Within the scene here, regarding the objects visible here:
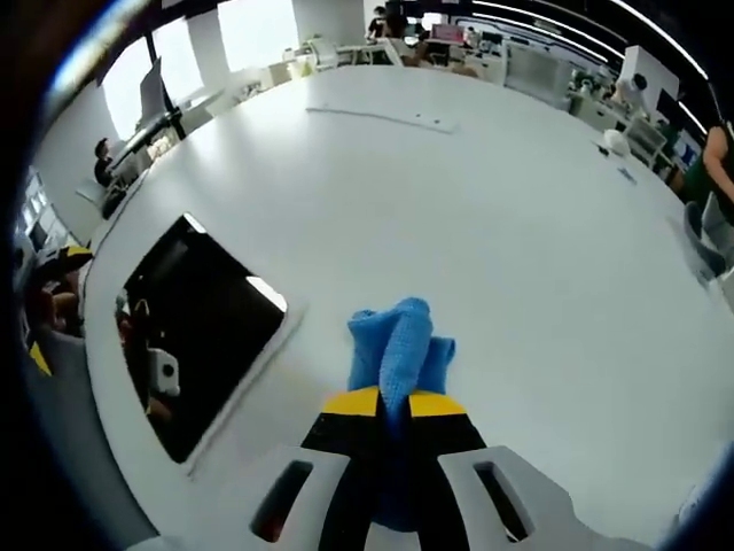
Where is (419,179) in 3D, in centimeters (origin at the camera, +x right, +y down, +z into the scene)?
(3.7, -9.8, 21.9)

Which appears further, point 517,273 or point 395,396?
point 517,273

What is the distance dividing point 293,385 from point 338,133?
0.311 m

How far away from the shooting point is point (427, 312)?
123 millimetres

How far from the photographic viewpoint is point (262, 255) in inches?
6.98

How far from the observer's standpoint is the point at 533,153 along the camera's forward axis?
0.866ft

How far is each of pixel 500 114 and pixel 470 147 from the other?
222 millimetres

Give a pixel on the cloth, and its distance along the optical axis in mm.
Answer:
(399, 344), 111 mm

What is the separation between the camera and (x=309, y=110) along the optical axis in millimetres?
367

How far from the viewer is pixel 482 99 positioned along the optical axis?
406 millimetres

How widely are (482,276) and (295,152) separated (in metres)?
0.267

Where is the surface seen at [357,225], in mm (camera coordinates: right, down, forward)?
(-19, -44, 188)

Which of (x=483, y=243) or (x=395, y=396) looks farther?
(x=483, y=243)

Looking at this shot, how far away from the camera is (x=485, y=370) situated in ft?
0.415

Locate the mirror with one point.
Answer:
(189,333)

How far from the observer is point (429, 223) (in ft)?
0.613

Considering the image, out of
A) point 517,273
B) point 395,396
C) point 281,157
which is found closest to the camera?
point 395,396

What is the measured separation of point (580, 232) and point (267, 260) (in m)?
0.296

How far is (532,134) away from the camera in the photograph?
306 millimetres
